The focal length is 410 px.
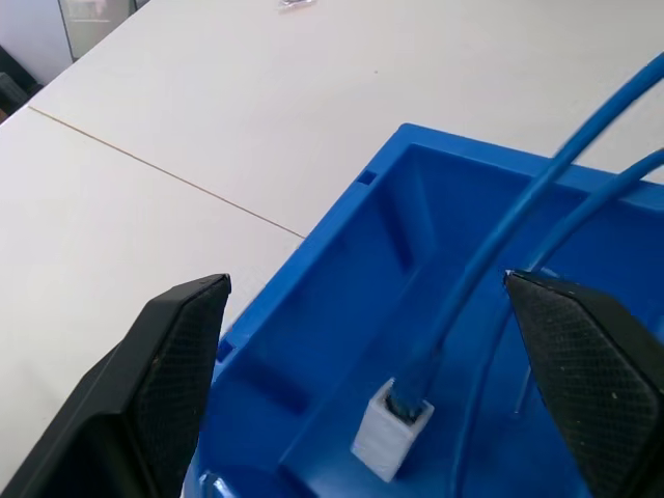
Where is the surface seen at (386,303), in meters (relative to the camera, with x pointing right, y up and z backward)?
(0.031, -0.029, -0.215)

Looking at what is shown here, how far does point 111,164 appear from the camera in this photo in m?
0.429

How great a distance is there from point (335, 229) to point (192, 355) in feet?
0.322

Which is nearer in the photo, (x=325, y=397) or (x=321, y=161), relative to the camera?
(x=325, y=397)

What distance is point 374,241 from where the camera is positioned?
0.612ft

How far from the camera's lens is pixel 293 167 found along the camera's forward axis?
329 mm

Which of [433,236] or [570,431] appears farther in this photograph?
[433,236]

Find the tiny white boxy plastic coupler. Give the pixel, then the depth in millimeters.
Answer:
[392, 432], 158 millimeters

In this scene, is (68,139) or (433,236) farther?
(68,139)

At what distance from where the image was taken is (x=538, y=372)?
0.288ft

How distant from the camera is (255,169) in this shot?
343mm

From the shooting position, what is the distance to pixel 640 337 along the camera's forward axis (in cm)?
6.6

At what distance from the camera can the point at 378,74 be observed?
367mm

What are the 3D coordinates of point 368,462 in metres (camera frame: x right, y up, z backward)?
(0.018, -0.090, -0.171)

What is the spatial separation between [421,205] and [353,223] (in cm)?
4.8

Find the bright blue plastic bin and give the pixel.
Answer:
(342, 342)

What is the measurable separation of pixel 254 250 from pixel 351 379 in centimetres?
12.3

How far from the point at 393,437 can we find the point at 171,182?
30.4cm

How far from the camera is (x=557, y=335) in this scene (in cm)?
8.0
